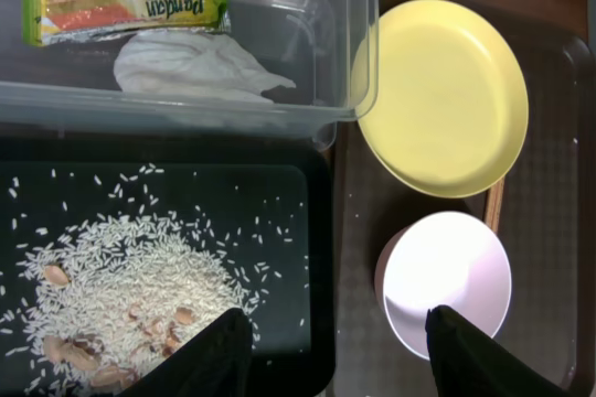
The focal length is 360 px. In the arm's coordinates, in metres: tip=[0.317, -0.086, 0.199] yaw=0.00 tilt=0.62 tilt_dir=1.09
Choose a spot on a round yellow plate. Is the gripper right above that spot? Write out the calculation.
Round yellow plate: at (444, 122)
Going straight down, the gripper lands at: (254, 260)
Error right in the image ≈ 0.177 m
Error up in the image ≈ 0.130 m
Image right, in the arm's axes = (cos(yaw), sin(yaw)) = (cos(0.00), sin(0.00)) = (1.000, 0.000)
Image up, in the arm's axes = (-sin(yaw), cos(yaw)) = (0.000, 1.000)
Move = error right · image right + error up · image up = 0.177 · (1.000, 0.000) + 0.130 · (0.000, 1.000) = (0.177, 0.130) m
Goal = tip + move = (0.317, -0.086) + (0.177, 0.130) = (0.494, 0.044) m
Length of the move = √(0.177² + 0.130²) = 0.220 m
Lined up (within 0.02 m)? 0.220 ≥ 0.02, so no
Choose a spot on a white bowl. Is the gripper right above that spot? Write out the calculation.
White bowl: at (444, 260)
Going straight down, the gripper lands at: (254, 260)
Error right in the image ≈ 0.174 m
Error up in the image ≈ -0.003 m
Image right, in the arm's axes = (cos(yaw), sin(yaw)) = (cos(0.00), sin(0.00)) = (1.000, 0.000)
Image up, in the arm's axes = (-sin(yaw), cos(yaw)) = (0.000, 1.000)
Move = error right · image right + error up · image up = 0.174 · (1.000, 0.000) + (-0.003) · (0.000, 1.000) = (0.174, -0.003) m
Goal = tip + move = (0.317, -0.086) + (0.174, -0.003) = (0.491, -0.089) m
Length of the move = √(0.174² + (-0.003)²) = 0.174 m
Lined up (within 0.02 m)? 0.174 ≥ 0.02, so no
